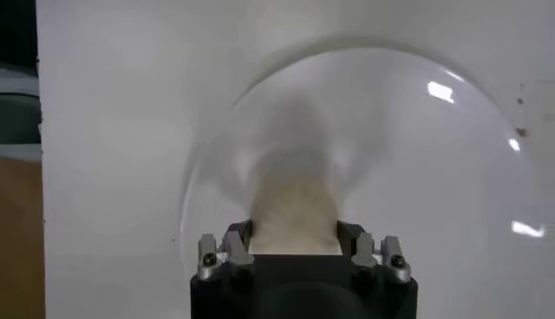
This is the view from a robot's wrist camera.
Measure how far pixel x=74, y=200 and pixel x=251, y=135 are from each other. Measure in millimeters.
around 166 mm
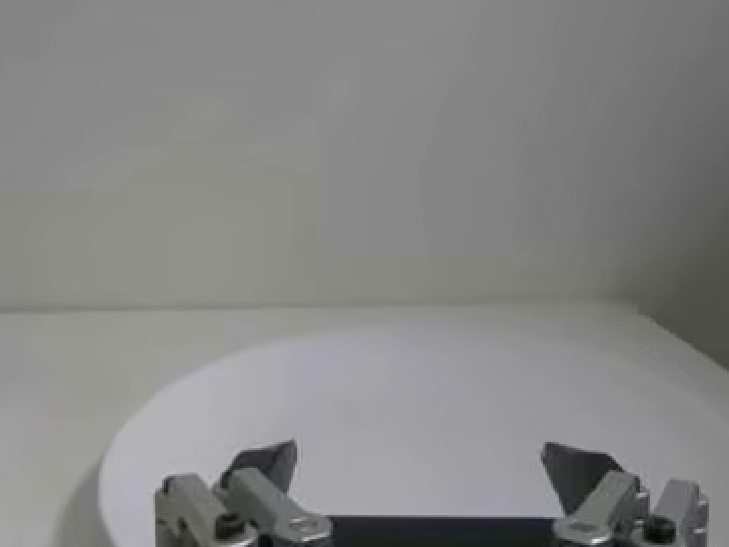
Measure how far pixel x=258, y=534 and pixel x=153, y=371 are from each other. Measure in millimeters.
around 357 mm
